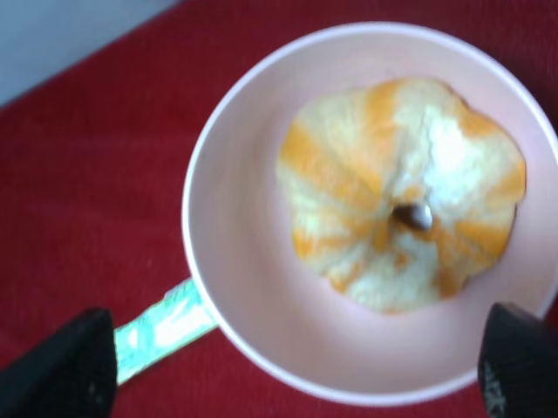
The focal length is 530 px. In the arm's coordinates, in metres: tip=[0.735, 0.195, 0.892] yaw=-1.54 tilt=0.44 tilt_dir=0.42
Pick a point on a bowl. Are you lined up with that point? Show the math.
Bowl: pixel (340, 352)
Where the gripper would land: (335, 278)
Offset right in the picture ≈ 0.002 m
Offset up in the picture ≈ -0.032 m
Picture right, in the arm's axes = (cos(yaw), sin(yaw)) = (cos(-1.54), sin(-1.54)) = (0.031, -1.000)
Picture up, in the arm's axes = (-sin(yaw), cos(yaw)) = (1.000, 0.031)
Move = offset right * picture right + offset up * picture up = 0.002 * (0.031, -1.000) + (-0.032) * (1.000, 0.031) = (-0.032, -0.003) m
Target = tip + move = (0.735, 0.195) + (-0.032, -0.003) = (0.703, 0.192) m
Length of the move = sqrt((-0.032)^2 + (-0.003)^2) = 0.032 m
Lined up (within 0.02 m)? 0.032 >= 0.02, so no
